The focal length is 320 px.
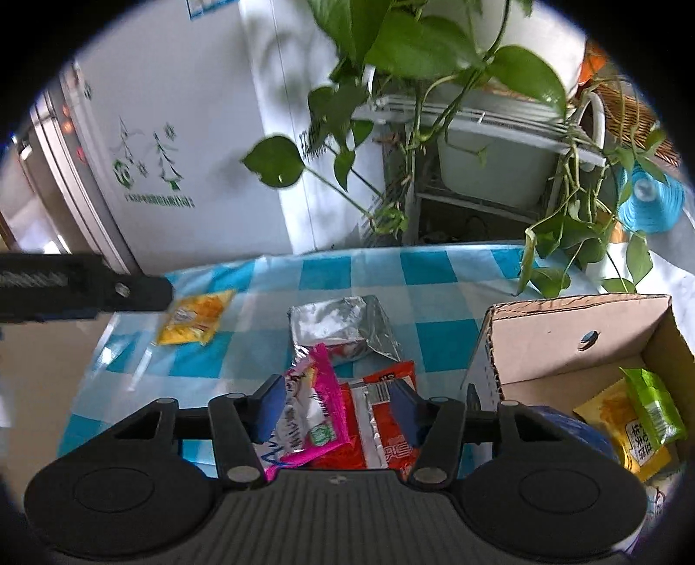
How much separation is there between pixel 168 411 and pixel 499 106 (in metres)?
0.32

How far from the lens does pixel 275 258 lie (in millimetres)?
371

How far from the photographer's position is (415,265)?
1.138ft

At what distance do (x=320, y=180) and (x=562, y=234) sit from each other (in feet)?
0.90

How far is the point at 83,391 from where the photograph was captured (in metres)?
0.25

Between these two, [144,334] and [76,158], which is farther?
[76,158]

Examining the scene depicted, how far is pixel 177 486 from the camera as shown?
0.156ft

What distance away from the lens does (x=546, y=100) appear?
146 millimetres

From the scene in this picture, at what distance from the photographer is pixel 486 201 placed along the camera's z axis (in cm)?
50.6

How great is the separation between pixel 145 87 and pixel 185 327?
0.29 metres

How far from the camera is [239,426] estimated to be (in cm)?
7.5

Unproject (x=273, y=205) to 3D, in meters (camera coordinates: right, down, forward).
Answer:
(-0.070, -0.099, 0.329)

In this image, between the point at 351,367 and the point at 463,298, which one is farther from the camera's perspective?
the point at 463,298

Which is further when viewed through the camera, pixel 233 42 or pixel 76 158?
pixel 76 158

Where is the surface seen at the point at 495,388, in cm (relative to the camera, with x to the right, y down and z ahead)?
(8.0, 4.6, 14.7)

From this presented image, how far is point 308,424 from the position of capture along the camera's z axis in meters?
0.17

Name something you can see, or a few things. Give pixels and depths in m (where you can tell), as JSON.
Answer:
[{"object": "red packet", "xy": [382, 430], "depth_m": 0.176}, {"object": "pink packet", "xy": [311, 413], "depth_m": 0.176}, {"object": "green packet", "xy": [652, 409]}, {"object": "cardboard box", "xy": [565, 339], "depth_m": 0.178}, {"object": "metal rack", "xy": [478, 126], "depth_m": 0.214}, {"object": "silver packet", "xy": [343, 326], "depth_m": 0.249}]

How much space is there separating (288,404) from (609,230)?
0.35 metres
